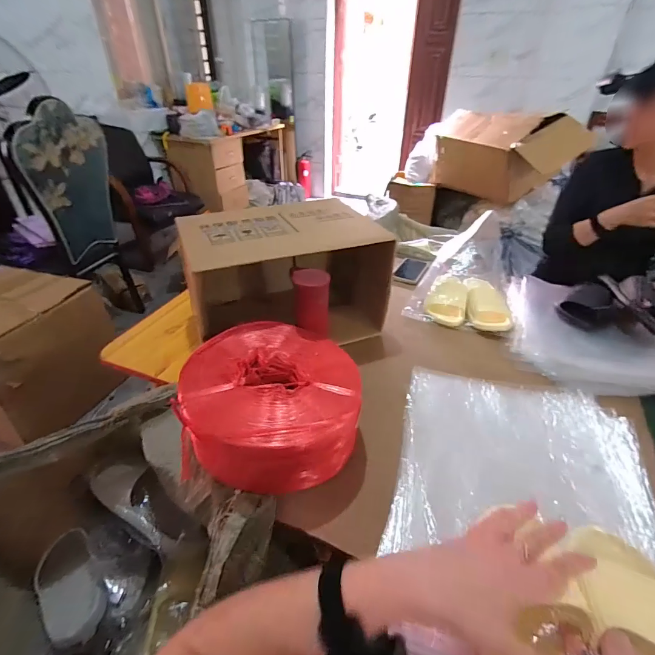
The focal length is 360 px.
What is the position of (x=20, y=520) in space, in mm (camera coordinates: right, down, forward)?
(-649, 407, 760)

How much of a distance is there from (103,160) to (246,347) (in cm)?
159.7

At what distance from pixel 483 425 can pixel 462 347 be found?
1.014ft

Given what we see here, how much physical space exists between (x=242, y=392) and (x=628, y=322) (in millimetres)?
1081

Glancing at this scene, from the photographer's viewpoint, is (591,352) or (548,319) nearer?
(591,352)

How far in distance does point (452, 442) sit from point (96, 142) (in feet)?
6.38

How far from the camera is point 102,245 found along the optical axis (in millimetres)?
1787

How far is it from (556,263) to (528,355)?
23.07 inches

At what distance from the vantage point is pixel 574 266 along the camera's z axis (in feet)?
4.02

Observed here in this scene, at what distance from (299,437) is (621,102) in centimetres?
128.7

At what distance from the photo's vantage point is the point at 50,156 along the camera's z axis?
141.9 cm

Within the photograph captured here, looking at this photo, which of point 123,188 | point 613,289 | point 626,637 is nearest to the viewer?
point 626,637

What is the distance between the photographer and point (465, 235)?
46.11 inches

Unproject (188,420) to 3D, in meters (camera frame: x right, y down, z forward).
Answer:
(-0.197, 0.132, 0.511)

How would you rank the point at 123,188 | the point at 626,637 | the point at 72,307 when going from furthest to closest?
the point at 123,188
the point at 72,307
the point at 626,637

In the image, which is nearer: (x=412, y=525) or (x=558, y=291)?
(x=412, y=525)

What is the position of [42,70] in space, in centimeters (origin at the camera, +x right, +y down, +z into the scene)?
(-154.0, -138.9, 194.6)

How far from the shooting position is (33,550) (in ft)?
2.68

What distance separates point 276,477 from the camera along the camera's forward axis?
0.55 meters

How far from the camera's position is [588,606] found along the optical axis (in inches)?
14.39

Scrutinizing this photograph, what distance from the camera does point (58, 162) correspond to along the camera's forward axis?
145.3 cm

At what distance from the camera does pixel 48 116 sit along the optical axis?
54.16 inches

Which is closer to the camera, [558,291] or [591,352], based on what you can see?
[591,352]
